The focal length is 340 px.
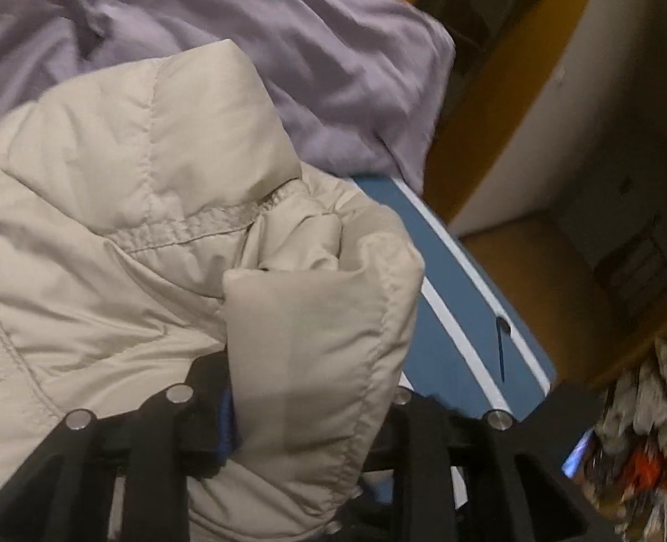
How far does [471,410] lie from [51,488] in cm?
40.3

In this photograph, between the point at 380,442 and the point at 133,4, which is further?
the point at 133,4

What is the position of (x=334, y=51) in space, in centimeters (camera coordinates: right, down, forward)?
(0.9, -29.3, 39.4)

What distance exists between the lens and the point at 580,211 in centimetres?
306.5

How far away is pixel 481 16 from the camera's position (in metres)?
1.019

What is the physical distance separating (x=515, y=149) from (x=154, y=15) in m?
1.620

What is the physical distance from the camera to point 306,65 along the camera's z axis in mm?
384

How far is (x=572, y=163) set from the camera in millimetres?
2413

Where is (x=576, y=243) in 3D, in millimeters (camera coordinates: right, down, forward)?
(2758, -252, 3139)

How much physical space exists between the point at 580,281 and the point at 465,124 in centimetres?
217.8

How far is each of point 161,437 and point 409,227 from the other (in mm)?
525

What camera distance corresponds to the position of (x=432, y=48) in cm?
49.4

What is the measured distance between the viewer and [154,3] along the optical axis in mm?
254

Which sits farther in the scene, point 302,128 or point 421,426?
point 302,128

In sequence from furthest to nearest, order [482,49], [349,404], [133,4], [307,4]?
[482,49] → [307,4] → [133,4] → [349,404]

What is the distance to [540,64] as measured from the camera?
3.433 ft

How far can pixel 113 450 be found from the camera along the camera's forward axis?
0.189 feet

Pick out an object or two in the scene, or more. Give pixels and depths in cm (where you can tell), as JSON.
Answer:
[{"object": "wooden floor", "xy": [542, 264], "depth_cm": 241.9}, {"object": "cluttered shelf", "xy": [653, 441]}, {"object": "beige puffer jacket", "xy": [125, 247]}]
